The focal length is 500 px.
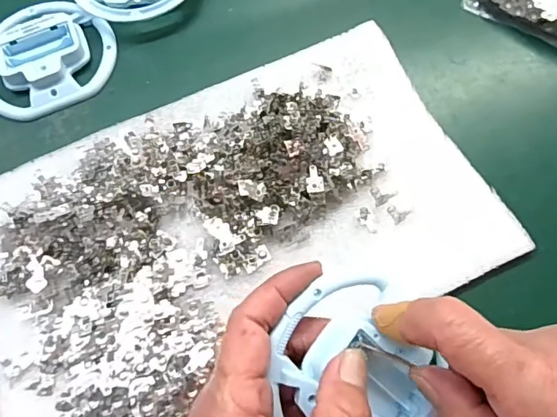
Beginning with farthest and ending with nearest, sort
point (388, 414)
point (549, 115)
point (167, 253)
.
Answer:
point (549, 115), point (167, 253), point (388, 414)

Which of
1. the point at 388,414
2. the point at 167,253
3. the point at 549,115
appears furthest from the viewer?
the point at 549,115

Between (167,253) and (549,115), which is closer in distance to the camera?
(167,253)

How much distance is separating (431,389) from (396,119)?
0.17 m

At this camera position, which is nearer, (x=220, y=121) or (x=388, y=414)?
(x=388, y=414)

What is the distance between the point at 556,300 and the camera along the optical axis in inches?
12.31

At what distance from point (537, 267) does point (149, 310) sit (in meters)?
0.23

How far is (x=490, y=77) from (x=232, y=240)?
0.22 metres

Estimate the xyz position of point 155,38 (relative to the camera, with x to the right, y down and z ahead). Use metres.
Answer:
(-0.097, -0.133, 0.371)

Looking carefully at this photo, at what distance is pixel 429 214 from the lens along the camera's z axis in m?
0.32

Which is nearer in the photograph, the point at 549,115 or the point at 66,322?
the point at 66,322

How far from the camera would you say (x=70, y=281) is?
0.990 ft

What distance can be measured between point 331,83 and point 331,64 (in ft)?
0.05

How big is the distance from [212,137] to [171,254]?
7.9 centimetres

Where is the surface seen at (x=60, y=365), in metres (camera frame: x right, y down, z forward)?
(-0.120, 0.084, 0.288)

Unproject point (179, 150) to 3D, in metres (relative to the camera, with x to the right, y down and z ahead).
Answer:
(-0.065, -0.039, 0.322)

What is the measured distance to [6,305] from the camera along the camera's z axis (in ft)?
0.99

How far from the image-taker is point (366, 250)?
310 mm

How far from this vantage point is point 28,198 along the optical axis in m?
0.31

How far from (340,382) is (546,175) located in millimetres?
210

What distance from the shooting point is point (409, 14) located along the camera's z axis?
373 mm

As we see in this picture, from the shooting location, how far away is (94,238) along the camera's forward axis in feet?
1.00

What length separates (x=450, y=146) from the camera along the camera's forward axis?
0.33 meters
